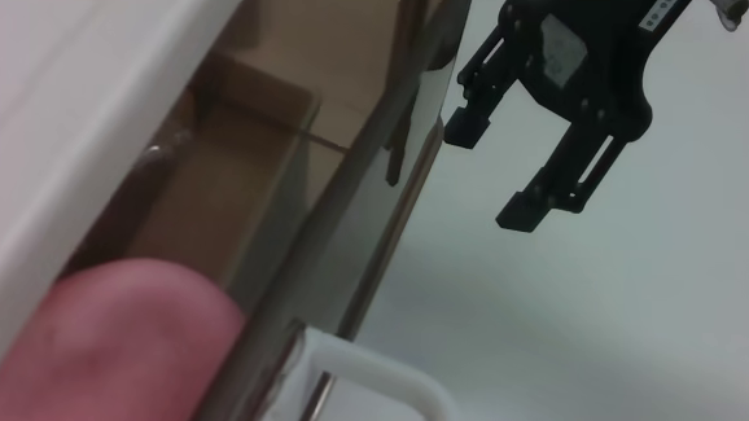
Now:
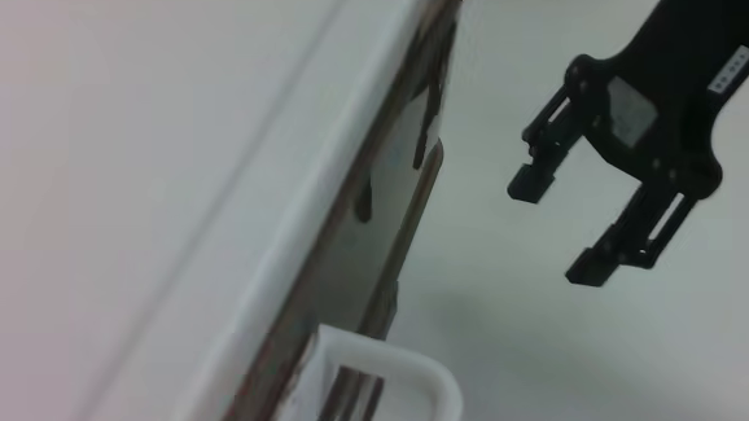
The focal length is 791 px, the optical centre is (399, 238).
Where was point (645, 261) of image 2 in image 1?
[575, 204]
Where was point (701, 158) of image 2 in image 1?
[631, 99]
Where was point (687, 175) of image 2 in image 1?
[615, 115]
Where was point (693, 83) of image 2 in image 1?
[625, 21]
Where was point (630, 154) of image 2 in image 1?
[560, 95]
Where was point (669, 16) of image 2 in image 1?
out of view
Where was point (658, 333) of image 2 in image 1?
[588, 280]
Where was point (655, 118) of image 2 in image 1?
[585, 57]
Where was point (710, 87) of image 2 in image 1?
[641, 25]
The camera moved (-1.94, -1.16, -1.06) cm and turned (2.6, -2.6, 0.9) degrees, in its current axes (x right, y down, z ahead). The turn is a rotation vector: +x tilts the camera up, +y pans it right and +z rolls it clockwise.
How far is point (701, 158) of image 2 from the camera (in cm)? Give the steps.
In image 1: (631, 99)
Lens distortion: small
With the camera's turn undone = (631, 99) rotated by (-2.6, 2.6, -0.9) degrees = (667, 130)
Disparity in x = 667 − 701 = -34 px
Pixels from centre = 667 − 399 = 268 px
Depth = (focal length × move right − pixels from centre × move ahead) ÷ disparity = (791 × (-1.94) − 268 × (-1.06)) ÷ (-34) = (-1534.54 − (-284.08)) ÷ (-34) = -1250.46 ÷ (-34) = 36.8 cm
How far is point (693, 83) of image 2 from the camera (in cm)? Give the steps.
In image 1: (625, 21)
Lens distortion: small
With the camera's turn undone = (625, 21) rotated by (-2.6, 2.6, -0.9) degrees = (658, 53)
Disparity in x = 658 − 693 = -35 px
Pixels from centre = 658 − 399 = 259 px
Depth = (focal length × move right − pixels from centre × move ahead) ÷ disparity = (791 × (-1.94) − 259 × (-1.06)) ÷ (-35) = (-1534.54 − (-274.54)) ÷ (-35) = -1260 ÷ (-35) = 36.0 cm
